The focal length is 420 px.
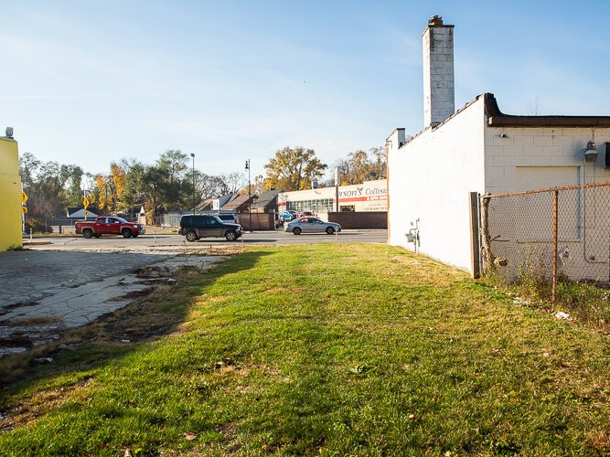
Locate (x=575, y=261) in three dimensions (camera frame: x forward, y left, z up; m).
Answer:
(9.14, -5.91, -0.73)

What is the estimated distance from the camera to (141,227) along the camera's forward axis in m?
35.0

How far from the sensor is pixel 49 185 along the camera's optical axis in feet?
251

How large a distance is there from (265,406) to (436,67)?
40.2ft

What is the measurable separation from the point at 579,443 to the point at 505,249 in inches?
270

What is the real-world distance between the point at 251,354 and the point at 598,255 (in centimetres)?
837

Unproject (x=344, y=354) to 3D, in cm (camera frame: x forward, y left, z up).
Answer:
(444, -41, -132)

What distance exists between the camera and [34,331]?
6.24 meters

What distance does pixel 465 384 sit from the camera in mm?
3664

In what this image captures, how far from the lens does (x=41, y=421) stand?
325 cm

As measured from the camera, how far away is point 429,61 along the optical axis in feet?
42.4

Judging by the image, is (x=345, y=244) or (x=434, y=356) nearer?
(x=434, y=356)

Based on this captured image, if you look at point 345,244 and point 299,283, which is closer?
point 299,283

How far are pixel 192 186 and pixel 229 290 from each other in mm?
56435

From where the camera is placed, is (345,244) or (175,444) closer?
(175,444)

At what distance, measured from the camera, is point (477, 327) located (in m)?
5.41

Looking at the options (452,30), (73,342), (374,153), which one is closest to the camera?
(73,342)

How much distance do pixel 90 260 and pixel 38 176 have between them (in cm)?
6941

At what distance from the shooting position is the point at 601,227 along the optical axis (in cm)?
913

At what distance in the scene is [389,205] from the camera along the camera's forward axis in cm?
1942

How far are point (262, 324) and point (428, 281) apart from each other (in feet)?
13.9

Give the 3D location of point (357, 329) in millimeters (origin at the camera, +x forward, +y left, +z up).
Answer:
(5318, -656, -1269)

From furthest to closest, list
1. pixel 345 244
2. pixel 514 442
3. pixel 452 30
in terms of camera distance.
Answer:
pixel 345 244, pixel 452 30, pixel 514 442
